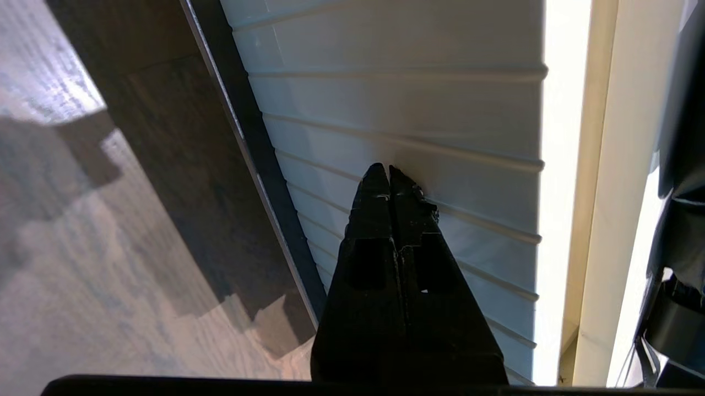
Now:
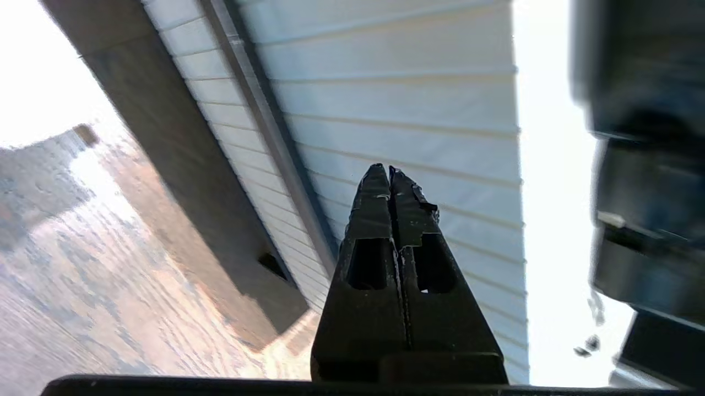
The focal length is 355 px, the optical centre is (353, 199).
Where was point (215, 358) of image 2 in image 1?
[237, 359]
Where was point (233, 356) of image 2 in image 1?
[254, 359]
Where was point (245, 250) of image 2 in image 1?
[279, 258]
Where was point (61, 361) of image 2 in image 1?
[102, 345]
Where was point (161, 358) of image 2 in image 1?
[189, 354]
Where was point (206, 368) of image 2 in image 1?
[228, 368]
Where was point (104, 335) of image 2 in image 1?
[142, 325]
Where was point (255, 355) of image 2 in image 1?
[275, 361]
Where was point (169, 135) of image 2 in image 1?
[226, 141]
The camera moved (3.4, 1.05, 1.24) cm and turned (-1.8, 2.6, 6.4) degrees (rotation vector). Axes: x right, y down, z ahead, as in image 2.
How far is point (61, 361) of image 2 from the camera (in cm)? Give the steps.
In image 1: (102, 345)
Lens distortion: small
Without the rotation = (102, 345) rotated by (1.8, -2.6, -6.4) degrees = (99, 365)
Disparity in x = 99 - 61 = 38 px
Pixels from centre = 99 - 353 = -254 px
Depth = (focal length × move right - pixels from centre × move ahead) / disparity = (355 × 3.4 - (-254) × 1.24) / 38 = (1207 - (-314.96)) / 38 = 1521.96 / 38 = 40.1 cm
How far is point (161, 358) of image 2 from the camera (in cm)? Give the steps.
In image 1: (189, 354)
Lens distortion: small
Without the rotation = (189, 354) rotated by (1.8, -2.6, -6.4) degrees = (190, 362)
Disparity in x = 190 - 161 = 29 px
Pixels from centre = 190 - 353 = -163 px
Depth = (focal length × move right - pixels from centre × move ahead) / disparity = (355 × 3.4 - (-163) × 1.24) / 29 = (1207 - (-202.12)) / 29 = 1409.12 / 29 = 48.6 cm
